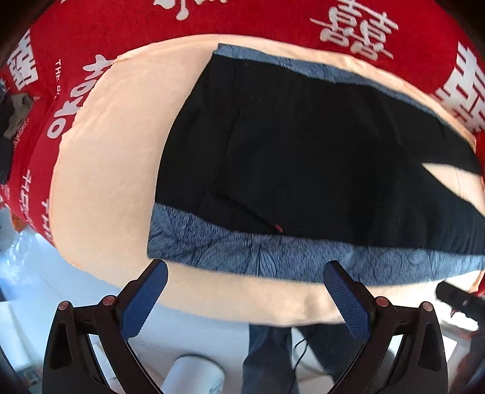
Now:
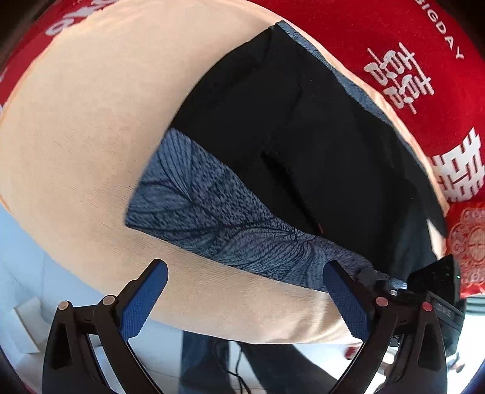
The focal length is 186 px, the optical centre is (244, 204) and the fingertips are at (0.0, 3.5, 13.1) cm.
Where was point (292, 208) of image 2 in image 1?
[249, 219]
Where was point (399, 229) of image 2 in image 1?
[388, 200]
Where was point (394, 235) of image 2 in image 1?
[378, 205]
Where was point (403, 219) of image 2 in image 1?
[391, 188]
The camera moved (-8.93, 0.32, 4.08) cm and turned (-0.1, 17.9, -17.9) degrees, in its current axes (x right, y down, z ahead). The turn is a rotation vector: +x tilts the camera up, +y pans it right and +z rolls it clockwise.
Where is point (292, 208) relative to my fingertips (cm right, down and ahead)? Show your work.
Same point in image 1: (249, 219)
Lens distortion: small
With the camera's turn undone = (249, 219) rotated by (0.1, -17.9, 17.9) degrees = (185, 211)
Shift in x = 185 - 292 = -107 px
Pixels from centre = 185 - 244 = -59 px
Depth = (focal length × move right - pixels from centre × move ahead) / shift = (186 × (-8.93) - (-59) × 4.08) / (-107) = (-1660.98 - (-240.72)) / (-107) = -1420.26 / (-107) = 13.3 cm
Right of the camera = (x - centre x) × depth / focal length = (292 - 244) × 13.3 / 186 = 3.4 cm
Down from the camera = (y - centre y) × depth / focal length = (208 - 204) × 13.3 / 186 = 0.3 cm
From the fingertips = (right, down, depth) - fingertips = (3.4, 0.3, 13.3) - (0.0, 3.5, 13.1) = (3.4, -3.2, 0.2) cm
Between the fingers? no
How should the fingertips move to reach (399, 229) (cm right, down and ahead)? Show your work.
Same point in image 1: (388, 200)
Lens distortion: too large to triangulate
Depth ≈ 17.7 cm
Right of the camera ≈ 20.3 cm
Down from the camera ≈ 3.4 cm
From the fingertips = (right, down, depth) - fingertips = (20.3, 3.4, 17.7) - (0.0, 3.5, 13.1) = (20.3, -0.1, 4.6) cm
Between the fingers? no
